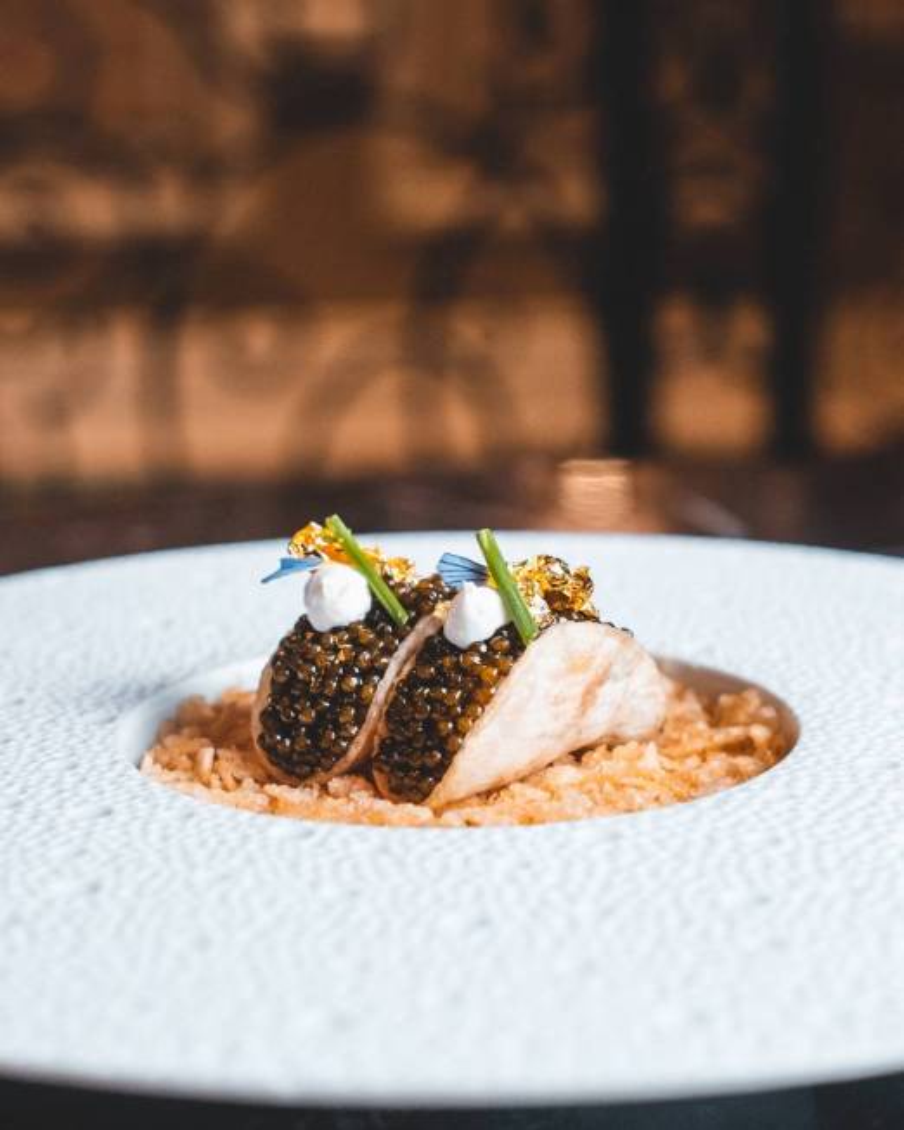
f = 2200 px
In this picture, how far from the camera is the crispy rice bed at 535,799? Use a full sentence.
Relative to the camera, the crispy rice bed at 535,799 sits at a depth of 37.5 centimetres.
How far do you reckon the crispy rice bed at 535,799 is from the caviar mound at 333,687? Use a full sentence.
The segment joining the crispy rice bed at 535,799 and the caviar mound at 333,687 has a length of 4.2 centimetres.
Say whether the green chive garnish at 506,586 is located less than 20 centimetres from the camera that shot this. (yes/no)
no
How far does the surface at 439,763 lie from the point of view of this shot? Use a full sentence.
The estimated depth of the surface at 439,763 from the camera is 37.5 centimetres.
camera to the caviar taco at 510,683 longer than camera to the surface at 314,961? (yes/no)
yes
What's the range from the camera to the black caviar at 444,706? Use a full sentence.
Relative to the camera, the black caviar at 444,706 sits at a depth of 37.9 centimetres.
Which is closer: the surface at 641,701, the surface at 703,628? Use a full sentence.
For the surface at 641,701 versus the surface at 703,628, closer to the camera is the surface at 641,701.
